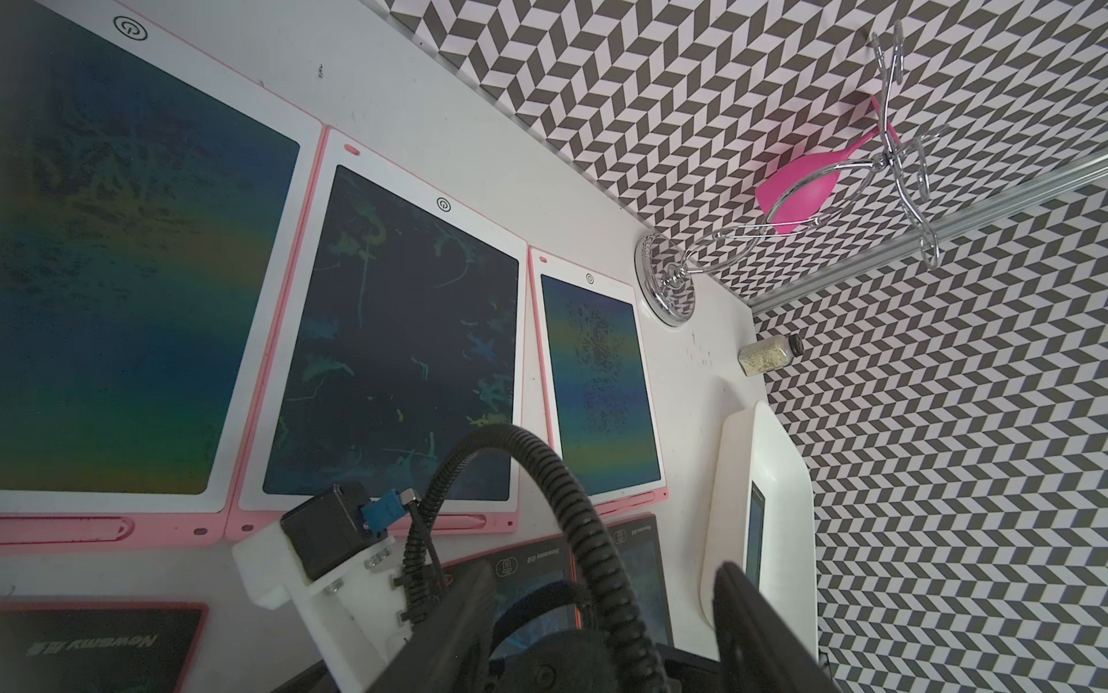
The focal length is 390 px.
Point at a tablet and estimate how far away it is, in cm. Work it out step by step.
Pixel: (586, 319)
Edge pixels: (576, 264), (614, 500)
Size in the image = sqrt((614 - 576)**2 + (500 - 264)**2) = 239 px
Actual size ~ 27.6 cm
Depth = focal length * actual size / size in the image = 390 * 27.6 / 239 = 45.0 cm
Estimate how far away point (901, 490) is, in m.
0.742
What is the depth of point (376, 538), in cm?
18.7
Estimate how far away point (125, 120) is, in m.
0.230
